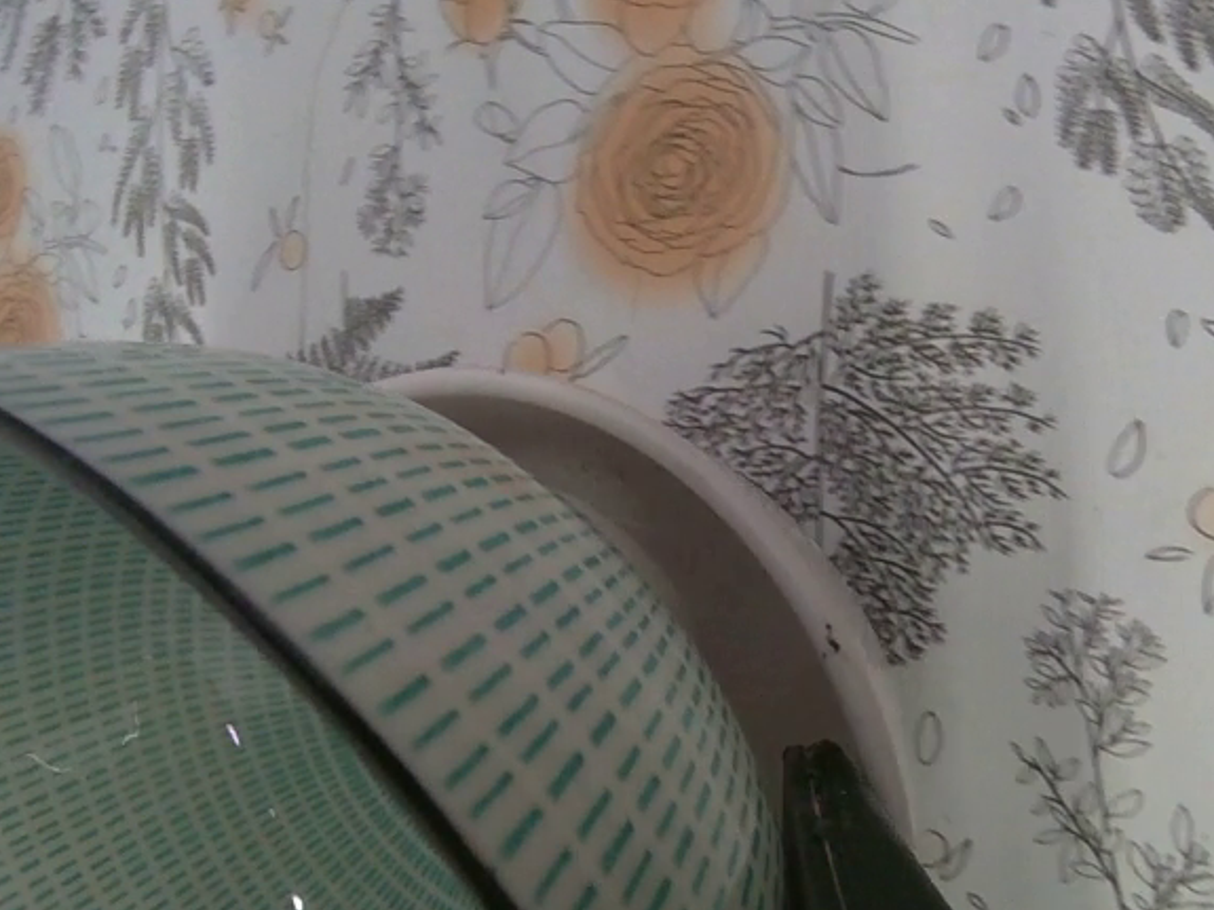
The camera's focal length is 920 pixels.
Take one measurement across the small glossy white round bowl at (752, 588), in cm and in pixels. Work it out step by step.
Physical size ~ 9.9 cm
Edges: (508, 375), (907, 788)
Size in the image = sqrt((907 - 508)**2 + (788 - 375)**2) = 574 px
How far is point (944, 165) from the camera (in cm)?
13.9
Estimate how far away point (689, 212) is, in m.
0.16
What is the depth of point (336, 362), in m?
0.19
